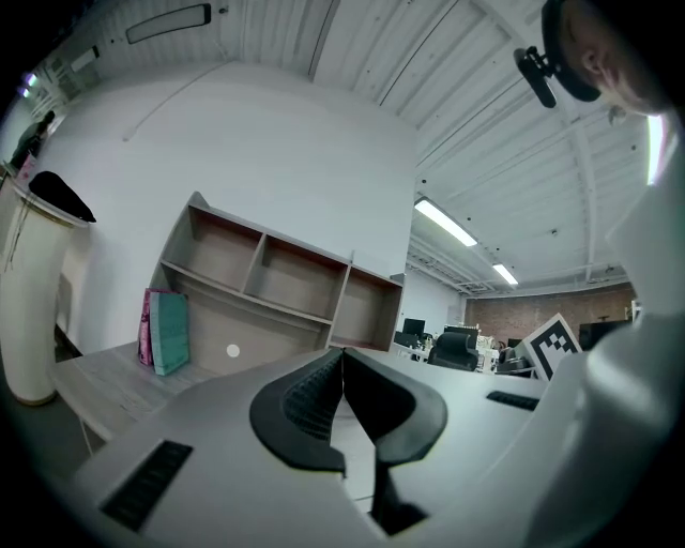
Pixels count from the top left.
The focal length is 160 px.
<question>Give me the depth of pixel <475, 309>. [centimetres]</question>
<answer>About 409.8 centimetres.</answer>
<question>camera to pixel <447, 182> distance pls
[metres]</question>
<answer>Close to 1.680 metres.</answer>
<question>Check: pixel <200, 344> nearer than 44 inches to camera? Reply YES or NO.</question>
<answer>YES</answer>
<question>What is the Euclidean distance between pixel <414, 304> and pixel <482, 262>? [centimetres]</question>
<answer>The distance is about 188.1 centimetres.</answer>
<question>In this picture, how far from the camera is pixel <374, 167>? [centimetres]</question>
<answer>Estimated at 86.0 centimetres.</answer>
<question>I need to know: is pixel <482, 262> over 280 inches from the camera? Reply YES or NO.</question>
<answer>NO</answer>
